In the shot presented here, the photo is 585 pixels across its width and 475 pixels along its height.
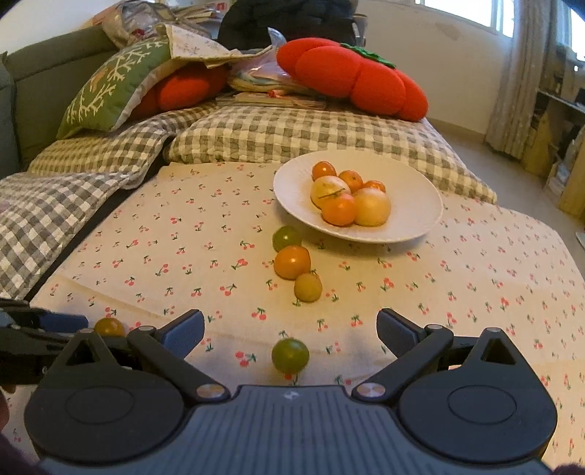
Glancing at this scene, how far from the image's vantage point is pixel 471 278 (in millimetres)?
266

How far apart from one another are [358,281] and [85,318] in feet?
0.882

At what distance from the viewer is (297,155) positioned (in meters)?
0.427

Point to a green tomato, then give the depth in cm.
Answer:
(290, 355), 18.6 cm

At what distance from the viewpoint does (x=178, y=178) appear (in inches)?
16.92

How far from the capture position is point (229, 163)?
0.447 m

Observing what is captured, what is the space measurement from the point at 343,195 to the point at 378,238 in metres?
0.061

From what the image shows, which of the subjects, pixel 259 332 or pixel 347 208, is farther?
pixel 347 208

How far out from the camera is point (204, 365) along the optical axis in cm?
19.6

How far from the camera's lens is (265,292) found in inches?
10.02

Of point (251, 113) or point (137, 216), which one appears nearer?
point (137, 216)

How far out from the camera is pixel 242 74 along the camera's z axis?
0.587 metres

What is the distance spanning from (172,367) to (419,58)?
2441 millimetres

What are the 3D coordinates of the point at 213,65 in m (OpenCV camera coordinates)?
(-0.180, -0.428, 0.515)

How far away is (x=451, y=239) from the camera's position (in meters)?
0.319

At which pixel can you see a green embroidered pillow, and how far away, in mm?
[113, 88], 402 mm

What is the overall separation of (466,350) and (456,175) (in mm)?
414

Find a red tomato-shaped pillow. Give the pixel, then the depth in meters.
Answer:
[350, 80], 0.435 meters

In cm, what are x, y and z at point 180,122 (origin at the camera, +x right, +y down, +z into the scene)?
(-24.1, -27.3, 51.4)

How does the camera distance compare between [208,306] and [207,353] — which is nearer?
[207,353]
